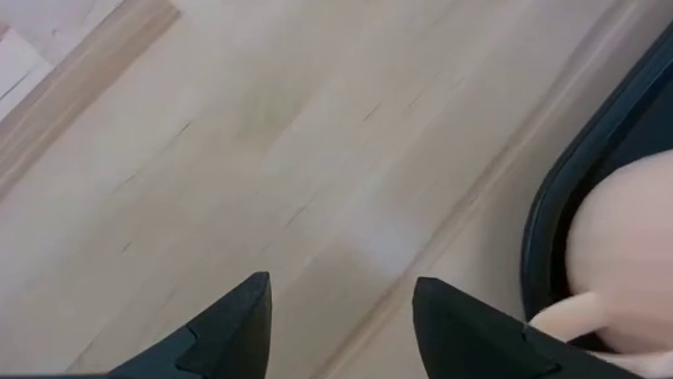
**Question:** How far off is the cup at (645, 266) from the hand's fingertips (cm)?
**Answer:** The gap between the jaw tips and the cup at (645, 266) is about 9.5 cm.

